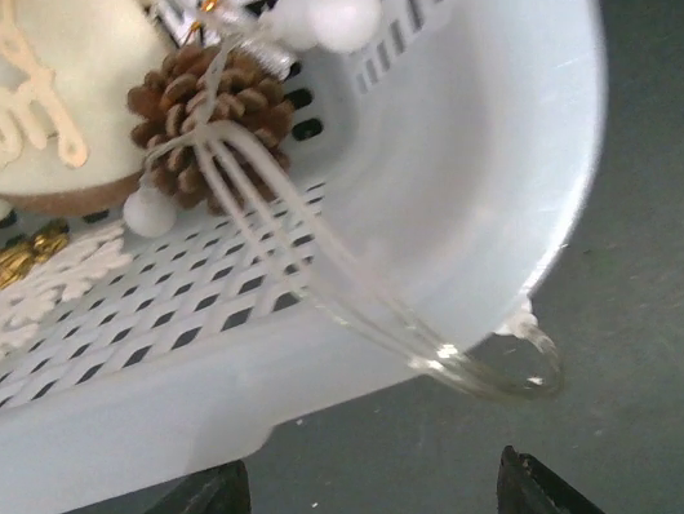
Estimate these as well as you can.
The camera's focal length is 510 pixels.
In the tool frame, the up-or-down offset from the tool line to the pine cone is 63 mm up.
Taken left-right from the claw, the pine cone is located 32 mm to the left.
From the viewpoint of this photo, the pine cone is 125 mm away.
